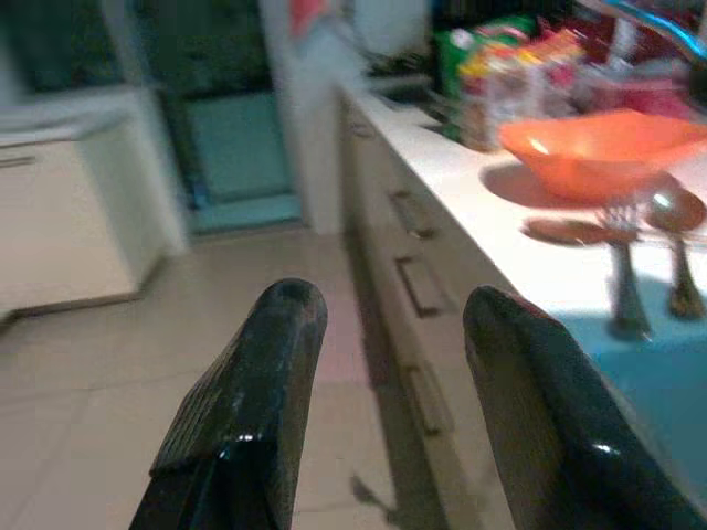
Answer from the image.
The spot at (x=678, y=258) or the spot at (x=482, y=142): which one is farther away from the camera?
=> spot at (x=482, y=142)
Of the spoon @ (x=677, y=239) and the spot at (x=503, y=71), which sits deeper in the scene?
=> spot at (x=503, y=71)
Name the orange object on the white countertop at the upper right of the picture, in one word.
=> Bowl
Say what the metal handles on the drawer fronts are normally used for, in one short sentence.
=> They are used for pulling the drawers open and pushing them shut.
Which is closer to where the photo was taken from, the spot at (x=471, y=53) or the spot at (x=632, y=264)?
=> spot at (x=632, y=264)
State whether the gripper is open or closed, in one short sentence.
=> The gripper is open.
Depth reading at the spot at (x=500, y=93) in cm? Just the number.
=> 57.6
